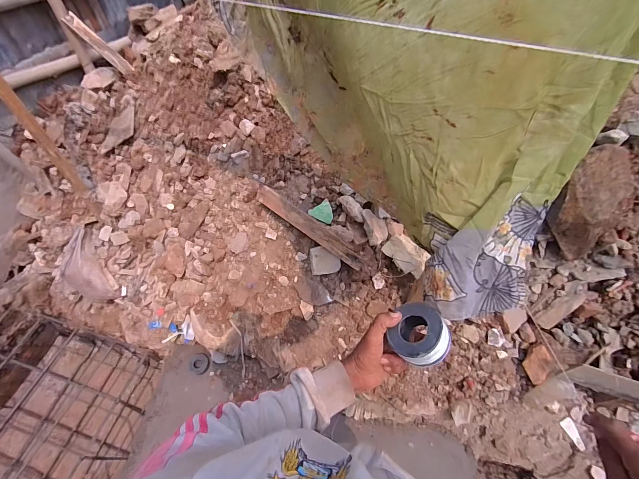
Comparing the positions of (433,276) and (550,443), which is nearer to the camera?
(433,276)

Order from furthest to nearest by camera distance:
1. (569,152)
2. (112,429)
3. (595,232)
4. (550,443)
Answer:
(112,429), (550,443), (595,232), (569,152)

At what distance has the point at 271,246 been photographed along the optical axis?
1308 millimetres

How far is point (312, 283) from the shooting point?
126.8 centimetres

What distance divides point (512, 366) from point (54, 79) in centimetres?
275.3

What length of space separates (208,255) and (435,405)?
118.4 centimetres

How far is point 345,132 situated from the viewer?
0.768m

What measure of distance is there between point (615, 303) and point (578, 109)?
4.666 feet

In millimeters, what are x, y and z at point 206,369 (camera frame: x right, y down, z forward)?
(-528, 608, 1466)

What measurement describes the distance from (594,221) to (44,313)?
273.3 centimetres

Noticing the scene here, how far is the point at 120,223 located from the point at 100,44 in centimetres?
103.7

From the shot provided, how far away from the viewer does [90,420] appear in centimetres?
194.9

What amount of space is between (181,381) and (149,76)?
155.3 cm

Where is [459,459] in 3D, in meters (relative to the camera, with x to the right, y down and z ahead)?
(0.599, 0.944, 1.341)

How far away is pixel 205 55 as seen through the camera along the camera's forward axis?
4.853 ft

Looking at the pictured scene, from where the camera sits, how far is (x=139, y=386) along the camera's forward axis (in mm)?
2045

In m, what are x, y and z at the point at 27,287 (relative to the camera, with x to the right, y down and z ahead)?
(-1.606, 0.266, 1.723)

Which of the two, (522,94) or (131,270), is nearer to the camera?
(522,94)

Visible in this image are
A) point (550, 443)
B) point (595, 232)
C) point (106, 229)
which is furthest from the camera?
point (106, 229)

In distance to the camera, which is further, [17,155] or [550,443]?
[17,155]

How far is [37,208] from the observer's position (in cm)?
177.0

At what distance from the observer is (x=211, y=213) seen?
1410mm

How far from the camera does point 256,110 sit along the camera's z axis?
1.409 m
